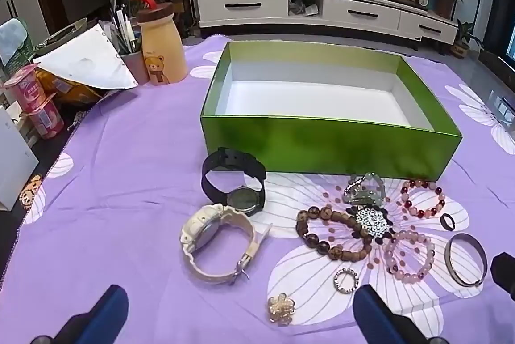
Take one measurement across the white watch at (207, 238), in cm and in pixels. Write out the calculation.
Physical span ≈ 6.1 cm
Edges: (182, 227), (252, 259)
Span in pixels = √((252 - 182)² + (259 - 227)²) = 77 px
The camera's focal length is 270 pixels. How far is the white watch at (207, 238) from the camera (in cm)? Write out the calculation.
Distance = focal length × physical span / span in pixels = 270 × 6.1 / 77 = 21.4 cm
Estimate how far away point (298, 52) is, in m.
0.357
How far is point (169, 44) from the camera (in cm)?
37.9
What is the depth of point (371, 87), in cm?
38.3
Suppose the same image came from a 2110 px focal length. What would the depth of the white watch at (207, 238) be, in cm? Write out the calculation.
Distance = focal length × physical span / span in pixels = 2110 × 6.1 / 77 = 167.2 cm
